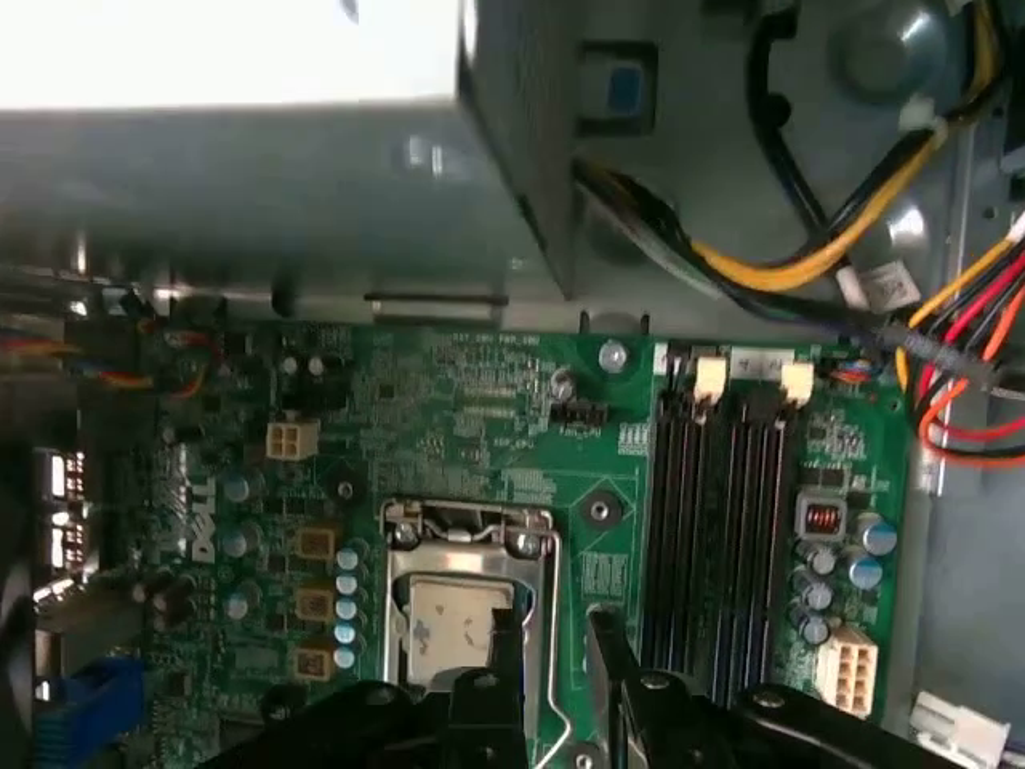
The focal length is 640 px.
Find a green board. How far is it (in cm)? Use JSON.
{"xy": [442, 420], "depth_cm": 17.9}
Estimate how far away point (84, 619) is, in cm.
17.2
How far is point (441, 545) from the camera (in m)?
0.177
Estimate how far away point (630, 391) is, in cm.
17.1
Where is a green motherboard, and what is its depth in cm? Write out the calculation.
Position in the image: (322, 428)
Edges: (146, 544), (644, 555)
Span in pixels = sqrt((644 - 146)^2 + (555 - 544)^2) = 498 px
Real span: about 15.0 cm
Distance = focal length * real span / span in pixels = 640 * 15.0 / 498 = 19.3 cm
